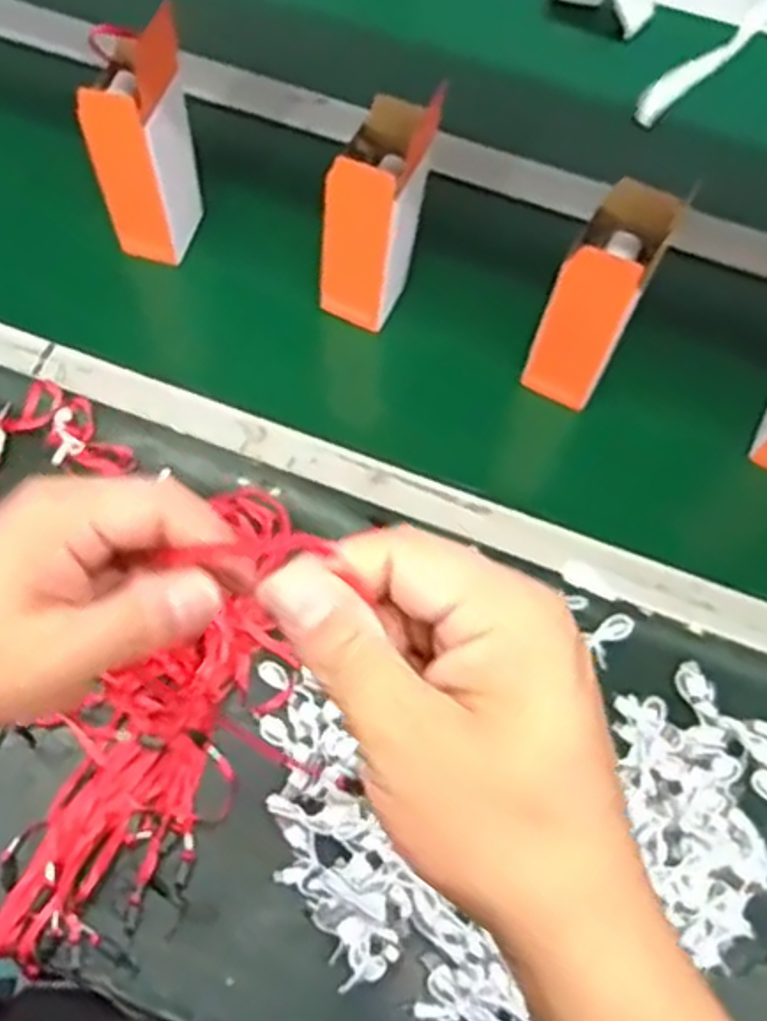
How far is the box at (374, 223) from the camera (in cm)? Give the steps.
Endpoints: (393, 96), (345, 323)
True size ~ 18.3 cm
Apparent size = sqrt((393 - 345)**2 + (323 - 96)**2) = 232 px
Focal length ~ 1040 px
Distance = focal length * true size / apparent size = 1040 * 18.3 / 232 = 82.0 cm
